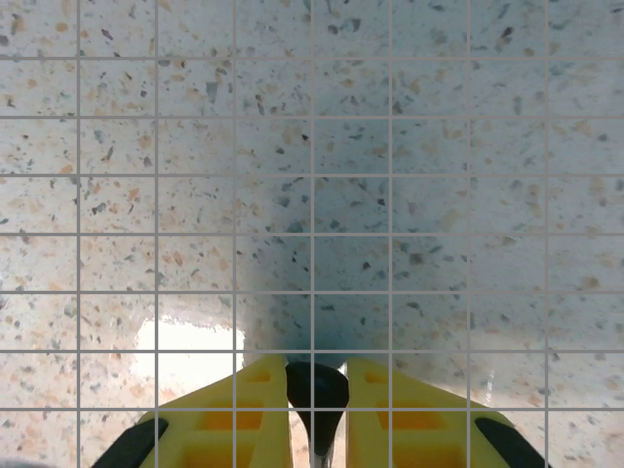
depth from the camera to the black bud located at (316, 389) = 9.0 cm
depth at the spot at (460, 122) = 8.1 cm
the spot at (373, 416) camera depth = 6.4 cm
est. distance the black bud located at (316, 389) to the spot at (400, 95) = 6.9 cm
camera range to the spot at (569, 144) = 8.1 cm
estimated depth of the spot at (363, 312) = 9.4 cm
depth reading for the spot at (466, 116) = 8.1 cm
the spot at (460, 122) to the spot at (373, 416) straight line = 6.1 cm
